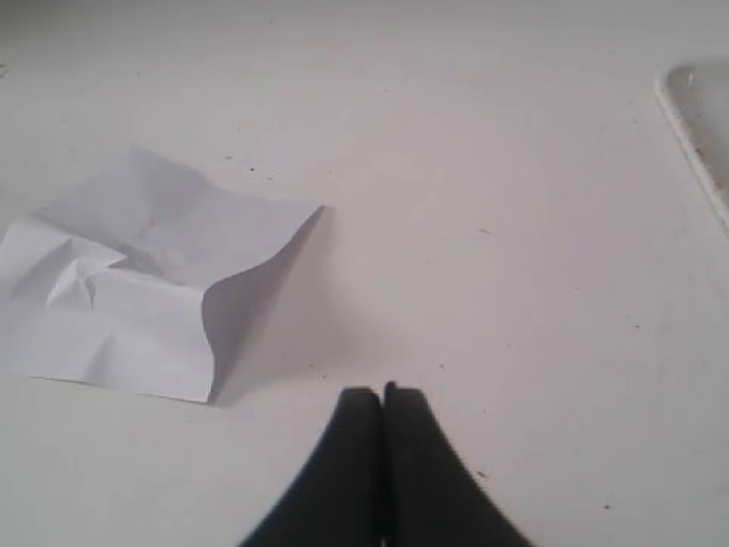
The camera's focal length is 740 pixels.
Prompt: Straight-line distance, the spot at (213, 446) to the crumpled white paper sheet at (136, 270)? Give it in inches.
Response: 3.0 inches.

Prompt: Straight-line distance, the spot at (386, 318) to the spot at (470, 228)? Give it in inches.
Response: 2.7 inches.

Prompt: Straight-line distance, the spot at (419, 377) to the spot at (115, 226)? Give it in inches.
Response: 6.0 inches.

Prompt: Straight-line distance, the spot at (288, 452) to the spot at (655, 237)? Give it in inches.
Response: 7.5 inches.

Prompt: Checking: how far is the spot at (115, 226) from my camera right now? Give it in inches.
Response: 13.1 inches.

